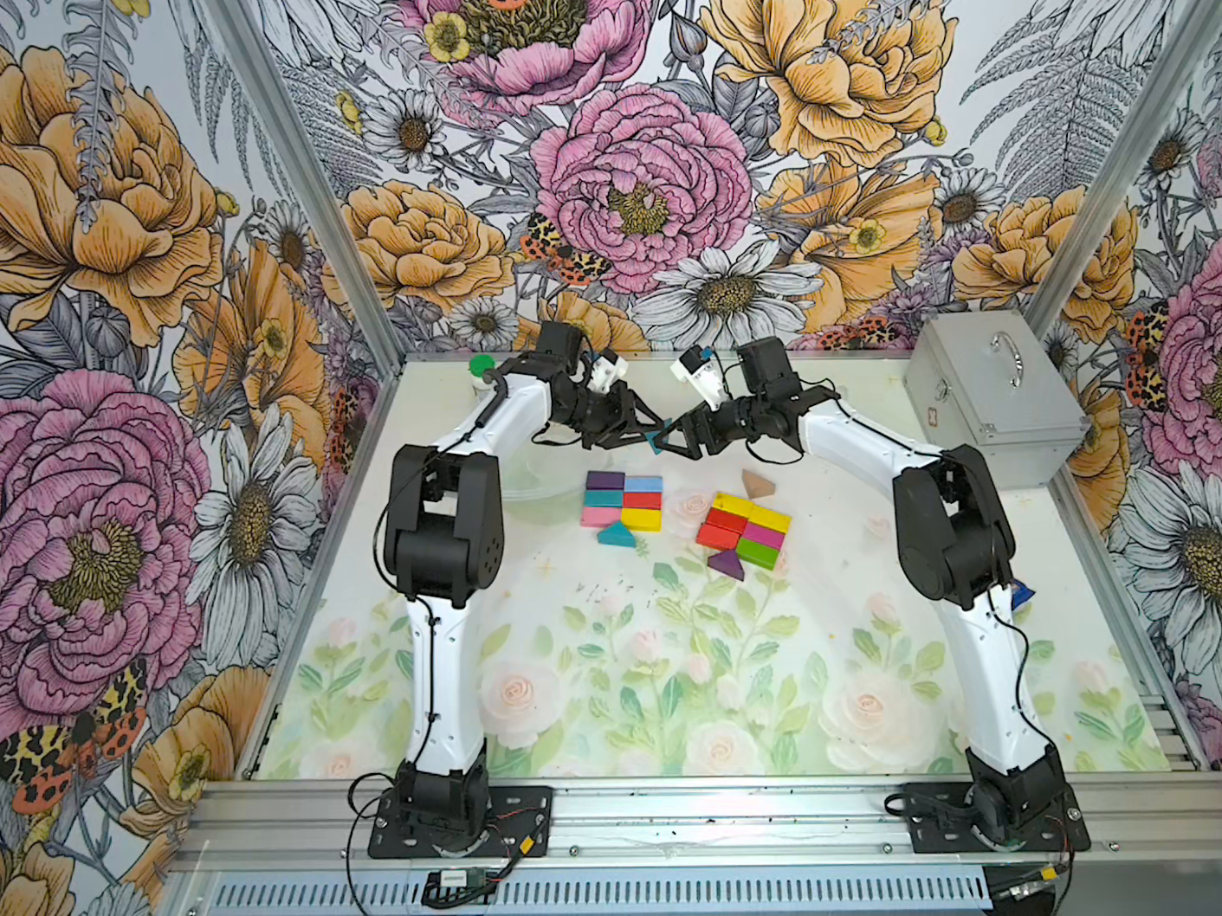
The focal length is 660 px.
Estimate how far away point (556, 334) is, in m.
0.856
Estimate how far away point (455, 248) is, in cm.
110.0
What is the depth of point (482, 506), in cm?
58.5
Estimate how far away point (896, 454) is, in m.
0.657
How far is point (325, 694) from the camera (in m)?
0.853
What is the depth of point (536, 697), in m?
0.850
